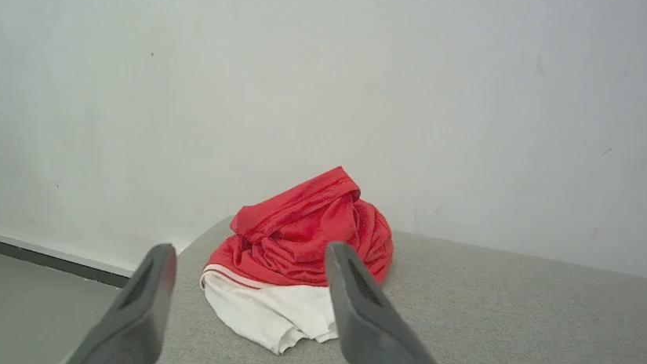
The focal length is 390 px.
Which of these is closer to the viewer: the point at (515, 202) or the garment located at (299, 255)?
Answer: The garment located at (299, 255)
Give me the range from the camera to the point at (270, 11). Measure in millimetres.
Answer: Approximately 640 mm
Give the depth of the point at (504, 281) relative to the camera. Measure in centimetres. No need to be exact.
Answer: Approximately 43 cm
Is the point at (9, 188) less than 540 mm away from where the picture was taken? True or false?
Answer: False
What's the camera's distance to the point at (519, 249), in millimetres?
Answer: Approximately 681 mm
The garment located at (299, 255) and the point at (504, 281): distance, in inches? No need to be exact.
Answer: Approximately 9 in
